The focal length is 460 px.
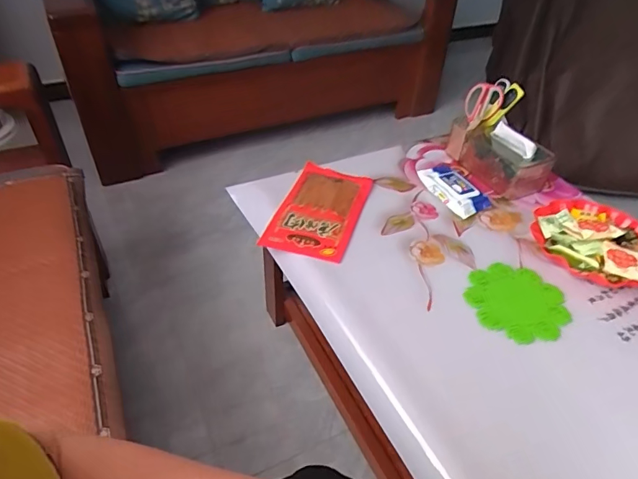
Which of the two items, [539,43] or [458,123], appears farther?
[539,43]

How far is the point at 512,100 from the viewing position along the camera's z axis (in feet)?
3.547

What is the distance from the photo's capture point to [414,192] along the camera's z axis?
102.3 cm

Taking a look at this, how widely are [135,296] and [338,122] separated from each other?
1.099m

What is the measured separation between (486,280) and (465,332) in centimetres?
11.4

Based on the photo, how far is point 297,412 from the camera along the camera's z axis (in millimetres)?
1092

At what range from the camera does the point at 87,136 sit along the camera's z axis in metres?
1.588

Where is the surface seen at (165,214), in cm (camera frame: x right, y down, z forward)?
(-52.0, -8.3, 158.0)

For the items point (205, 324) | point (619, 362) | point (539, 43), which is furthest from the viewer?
point (539, 43)

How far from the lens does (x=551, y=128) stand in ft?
5.508

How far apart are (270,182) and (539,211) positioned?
571 mm

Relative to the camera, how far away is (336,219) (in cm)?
92.2

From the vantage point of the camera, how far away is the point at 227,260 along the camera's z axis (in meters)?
1.516

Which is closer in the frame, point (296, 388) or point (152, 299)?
point (296, 388)

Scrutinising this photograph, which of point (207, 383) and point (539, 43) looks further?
point (539, 43)

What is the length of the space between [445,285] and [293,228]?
303 mm

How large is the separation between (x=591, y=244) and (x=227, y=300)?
3.019ft

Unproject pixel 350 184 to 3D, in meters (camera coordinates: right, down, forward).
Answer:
(0.069, -0.120, 1.020)

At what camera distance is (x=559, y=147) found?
164.7cm

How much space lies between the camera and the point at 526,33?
182.1 cm

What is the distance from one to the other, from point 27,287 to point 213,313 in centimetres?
53.3

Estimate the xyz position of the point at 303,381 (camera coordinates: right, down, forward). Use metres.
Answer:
(-0.038, 0.347, 1.133)

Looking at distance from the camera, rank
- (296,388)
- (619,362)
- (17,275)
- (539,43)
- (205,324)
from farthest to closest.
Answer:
(539,43)
(205,324)
(296,388)
(17,275)
(619,362)
